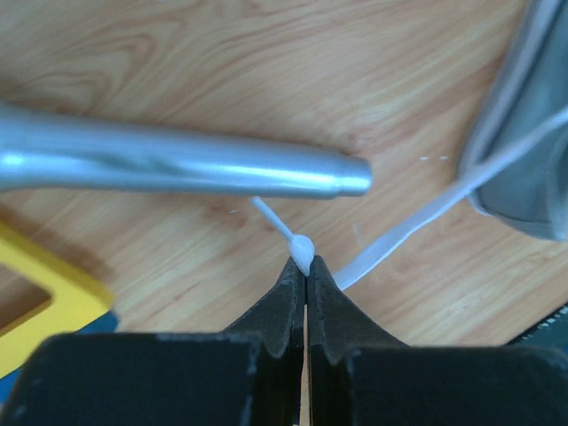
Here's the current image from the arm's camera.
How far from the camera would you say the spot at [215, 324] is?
274 millimeters
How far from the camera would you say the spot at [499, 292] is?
336 millimeters
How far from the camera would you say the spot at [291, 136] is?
232 millimeters
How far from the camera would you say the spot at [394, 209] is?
272 millimeters
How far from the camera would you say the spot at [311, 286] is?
110 millimeters
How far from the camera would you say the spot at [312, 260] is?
132 millimeters
